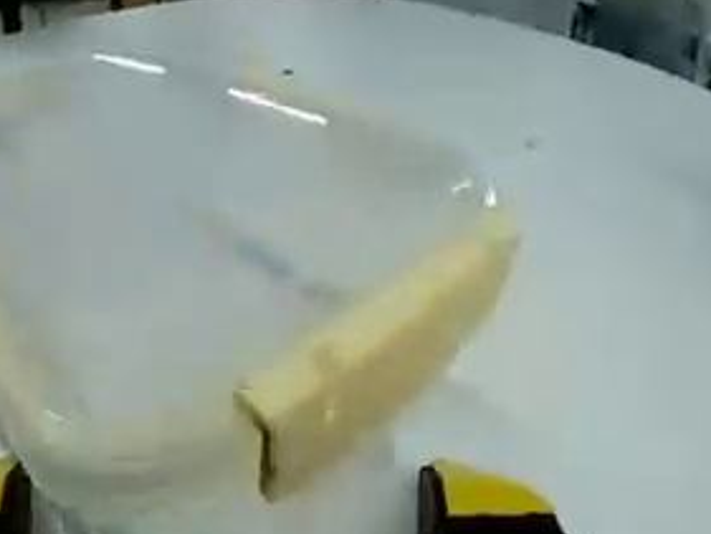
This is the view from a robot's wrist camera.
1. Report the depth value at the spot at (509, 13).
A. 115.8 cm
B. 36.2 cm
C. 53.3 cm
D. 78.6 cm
A
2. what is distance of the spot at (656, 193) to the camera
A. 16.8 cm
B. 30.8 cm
B
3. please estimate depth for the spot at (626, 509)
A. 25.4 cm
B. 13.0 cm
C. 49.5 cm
B
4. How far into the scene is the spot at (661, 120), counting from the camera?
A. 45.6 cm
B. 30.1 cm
A
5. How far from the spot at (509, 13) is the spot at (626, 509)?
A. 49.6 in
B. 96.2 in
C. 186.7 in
A
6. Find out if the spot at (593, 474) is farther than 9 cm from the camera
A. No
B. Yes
B
